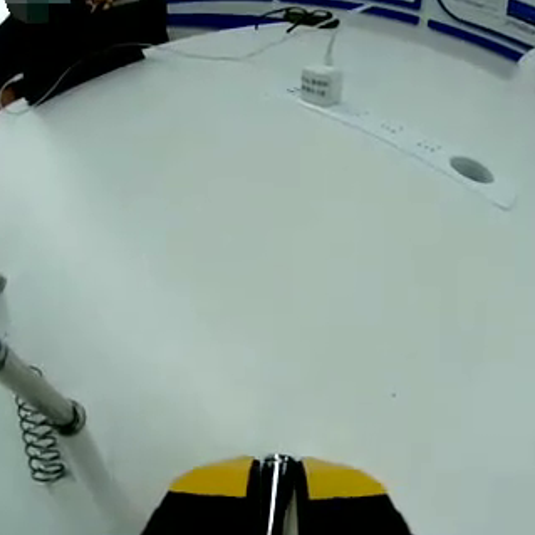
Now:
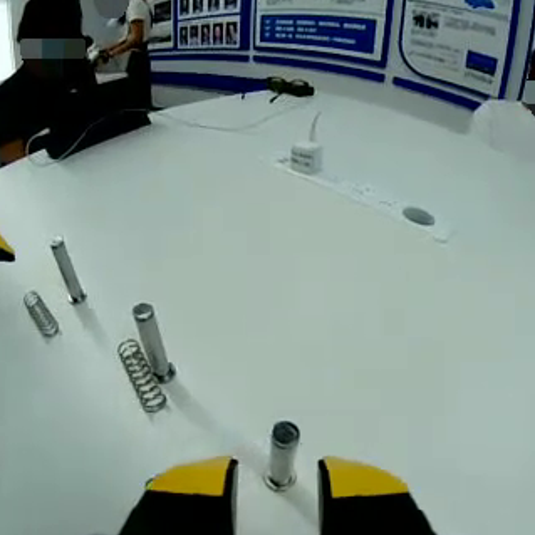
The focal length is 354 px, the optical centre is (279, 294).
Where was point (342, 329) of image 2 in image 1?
[351, 352]
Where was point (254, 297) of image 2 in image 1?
[216, 289]
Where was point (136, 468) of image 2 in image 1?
out of view
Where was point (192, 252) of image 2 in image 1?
[144, 214]
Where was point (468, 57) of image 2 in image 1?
[510, 5]
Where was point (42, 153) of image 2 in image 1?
[21, 101]
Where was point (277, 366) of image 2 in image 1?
[235, 418]
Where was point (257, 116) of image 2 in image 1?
[266, 43]
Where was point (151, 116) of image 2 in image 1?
[147, 51]
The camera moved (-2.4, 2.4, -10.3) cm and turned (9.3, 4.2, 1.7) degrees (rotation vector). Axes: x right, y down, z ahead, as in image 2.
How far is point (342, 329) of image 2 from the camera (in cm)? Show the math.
Same point in image 1: (351, 352)
Lens distortion: small
Without the rotation = (351, 352) rotated by (-9.3, -4.2, -1.7) degrees = (329, 410)
Parallax in y = 410 − 329 = 81 px
Pixels from centre = 410 − 294 = 116 px
Depth = (focal length × move down − pixels from centre × move ahead) / parallax = (354 × 2.4 − 116 × (-10.3)) / 81 = (849.6 − (-1194.8)) / 81 = 2044.4 / 81 = 25.2 cm
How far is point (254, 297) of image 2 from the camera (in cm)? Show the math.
Same point in image 1: (216, 289)
Lens distortion: small
Without the rotation = (216, 289) rotated by (-9.3, -4.2, -1.7) degrees = (189, 350)
Parallax in x = 189 − 254 = -65 px
Pixels from centre = 189 − 279 = -90 px
Depth = (focal length × move right − pixels from centre × move ahead) / parallax = (354 × (-2.4) − (-90) × (-10.3)) / (-65) = (-849.6 − 927) / (-65) = -1776.6 / (-65) = 27.3 cm
